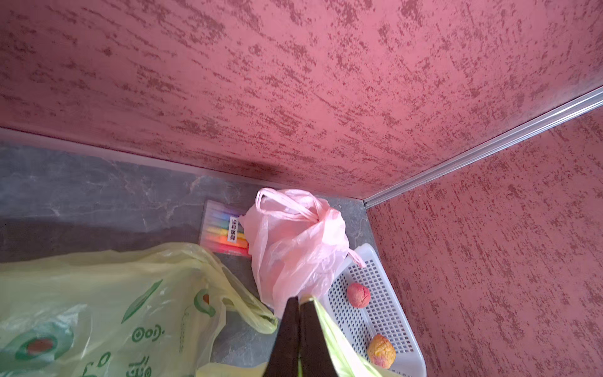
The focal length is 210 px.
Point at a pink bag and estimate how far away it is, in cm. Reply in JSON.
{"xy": [294, 228], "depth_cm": 40.8}
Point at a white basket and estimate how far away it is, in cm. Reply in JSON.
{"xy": [382, 318], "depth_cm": 60.7}
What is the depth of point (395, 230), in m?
0.872
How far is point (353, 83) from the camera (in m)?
0.344
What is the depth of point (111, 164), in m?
0.357
